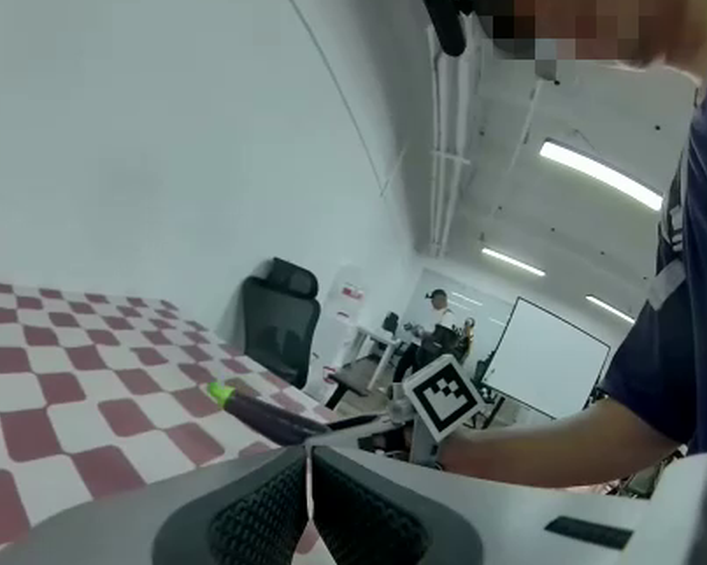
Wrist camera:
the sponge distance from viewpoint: Sponge not found.
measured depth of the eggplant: 0.26 meters.
